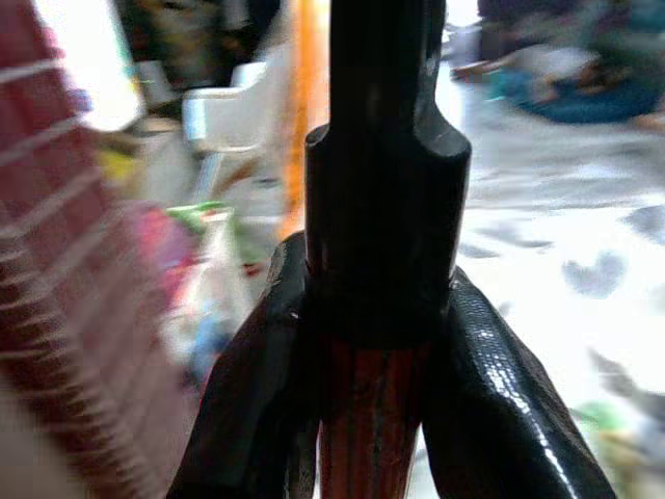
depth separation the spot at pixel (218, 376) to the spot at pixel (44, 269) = 28 cm
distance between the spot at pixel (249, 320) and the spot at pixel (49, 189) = 37 cm
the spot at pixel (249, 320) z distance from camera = 7 cm
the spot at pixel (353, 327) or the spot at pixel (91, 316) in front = the spot at pixel (353, 327)
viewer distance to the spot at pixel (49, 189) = 36 cm
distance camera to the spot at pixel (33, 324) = 34 cm
